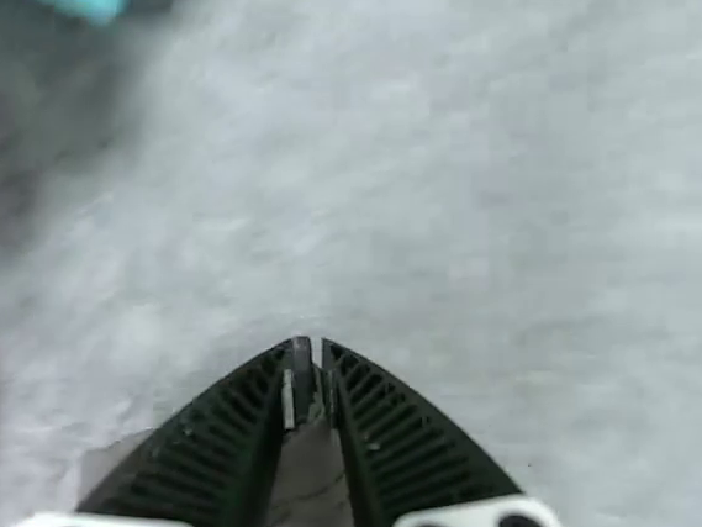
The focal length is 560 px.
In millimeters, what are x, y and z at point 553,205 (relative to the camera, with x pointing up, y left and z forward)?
(20, -71, 200)

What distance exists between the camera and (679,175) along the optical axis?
0.681 feet

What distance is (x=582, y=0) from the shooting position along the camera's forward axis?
0.640 ft

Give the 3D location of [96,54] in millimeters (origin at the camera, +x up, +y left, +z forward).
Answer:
(61, 74, 162)

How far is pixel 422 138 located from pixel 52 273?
0.403 feet

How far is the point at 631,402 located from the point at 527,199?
0.09m

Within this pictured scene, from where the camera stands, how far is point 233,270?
0.584 feet

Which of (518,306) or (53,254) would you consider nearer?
(53,254)

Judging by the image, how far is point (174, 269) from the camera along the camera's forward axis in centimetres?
17.3

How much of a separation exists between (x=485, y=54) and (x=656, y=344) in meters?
0.12

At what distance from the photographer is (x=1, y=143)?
0.518 feet

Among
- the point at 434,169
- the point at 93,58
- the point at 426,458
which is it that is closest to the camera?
the point at 426,458

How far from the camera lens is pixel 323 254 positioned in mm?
185

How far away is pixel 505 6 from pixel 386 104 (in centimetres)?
5.2

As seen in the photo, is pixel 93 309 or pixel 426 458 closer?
pixel 426 458

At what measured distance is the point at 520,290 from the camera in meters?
0.20

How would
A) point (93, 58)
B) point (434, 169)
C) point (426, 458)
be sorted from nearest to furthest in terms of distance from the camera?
point (426, 458) < point (93, 58) < point (434, 169)

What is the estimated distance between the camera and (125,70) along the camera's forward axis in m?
0.16

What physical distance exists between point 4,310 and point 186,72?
3.47 inches

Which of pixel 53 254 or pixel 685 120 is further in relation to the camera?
pixel 685 120

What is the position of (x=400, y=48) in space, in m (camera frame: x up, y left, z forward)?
(0.070, -0.016, 0.183)

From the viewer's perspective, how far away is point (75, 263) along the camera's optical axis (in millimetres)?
166
